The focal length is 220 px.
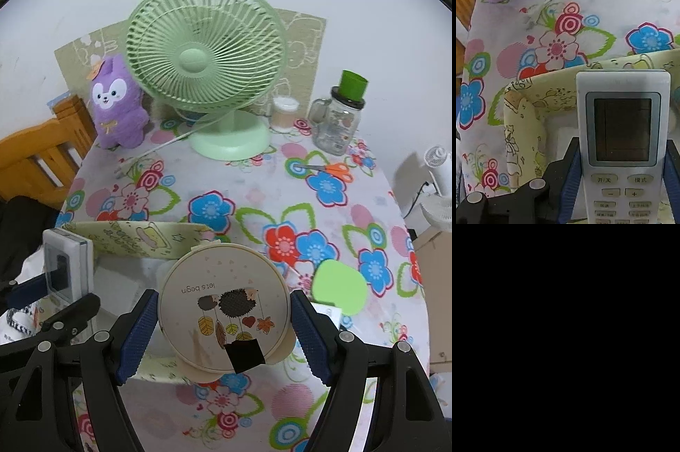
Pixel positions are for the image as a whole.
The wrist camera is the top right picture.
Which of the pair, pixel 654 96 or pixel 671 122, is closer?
pixel 654 96

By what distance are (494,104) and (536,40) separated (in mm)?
121

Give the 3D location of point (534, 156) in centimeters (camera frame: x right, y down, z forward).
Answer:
(-3.6, 4.6, 21.7)

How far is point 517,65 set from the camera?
32.7 centimetres

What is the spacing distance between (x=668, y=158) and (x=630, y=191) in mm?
29

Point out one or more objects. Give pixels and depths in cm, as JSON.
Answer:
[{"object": "round table", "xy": [654, 18], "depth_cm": 30.8}, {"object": "white air-conditioner remote", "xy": [624, 152], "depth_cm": 10.2}]

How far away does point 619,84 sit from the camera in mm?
93

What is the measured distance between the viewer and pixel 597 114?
9.9 cm

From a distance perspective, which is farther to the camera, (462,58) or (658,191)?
(462,58)

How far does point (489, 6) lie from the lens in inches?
15.56

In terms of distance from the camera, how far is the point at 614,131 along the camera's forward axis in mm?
100

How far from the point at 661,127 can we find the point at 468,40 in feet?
1.301

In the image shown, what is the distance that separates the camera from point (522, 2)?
1.242 ft

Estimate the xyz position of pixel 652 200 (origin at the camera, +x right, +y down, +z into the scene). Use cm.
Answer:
(4.5, 5.2, 10.8)

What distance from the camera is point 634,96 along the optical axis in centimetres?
9.3

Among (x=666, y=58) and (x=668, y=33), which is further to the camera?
(x=668, y=33)

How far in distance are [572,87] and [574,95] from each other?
0.050 ft

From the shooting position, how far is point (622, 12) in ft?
1.063
